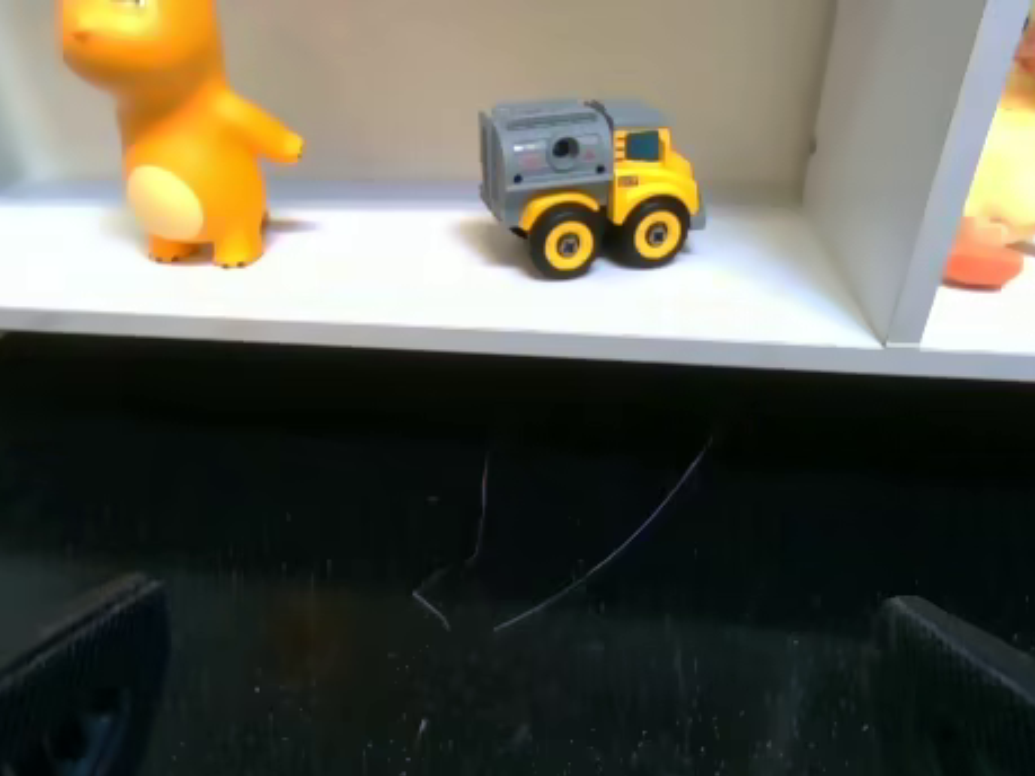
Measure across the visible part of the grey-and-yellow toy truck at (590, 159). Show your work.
Actual span ≈ 6.7 cm
Endpoints: (589, 103), (594, 260)
Apparent span = √((594 - 589)² + (260 - 103)²) = 157 px
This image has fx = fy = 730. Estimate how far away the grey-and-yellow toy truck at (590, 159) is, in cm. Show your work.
Distance = focal length × actual span / apparent span = 730 × 6.7 / 157 = 31.2 cm
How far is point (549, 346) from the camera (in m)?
0.299
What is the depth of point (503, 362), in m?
0.450
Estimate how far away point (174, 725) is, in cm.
25.6
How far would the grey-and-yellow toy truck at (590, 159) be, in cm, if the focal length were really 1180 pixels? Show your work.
Distance = focal length × actual span / apparent span = 1180 × 6.7 / 157 = 50.4 cm
